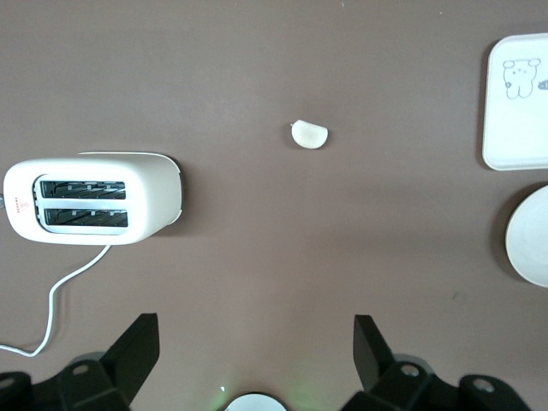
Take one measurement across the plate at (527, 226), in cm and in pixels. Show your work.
Actual span ≈ 15.4 cm
Edges: (527, 198), (527, 279)
Apparent span = 279 − 198 = 81 px
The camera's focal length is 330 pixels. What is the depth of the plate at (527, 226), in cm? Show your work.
Distance from the camera = focal length × actual span ÷ apparent span = 330 × 15.4 ÷ 81 = 62.7 cm
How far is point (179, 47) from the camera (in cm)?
58.6
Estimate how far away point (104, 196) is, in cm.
51.3
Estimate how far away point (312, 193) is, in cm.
62.4
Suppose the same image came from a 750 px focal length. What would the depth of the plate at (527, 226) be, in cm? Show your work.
Distance from the camera = focal length × actual span ÷ apparent span = 750 × 15.4 ÷ 81 = 142.6 cm
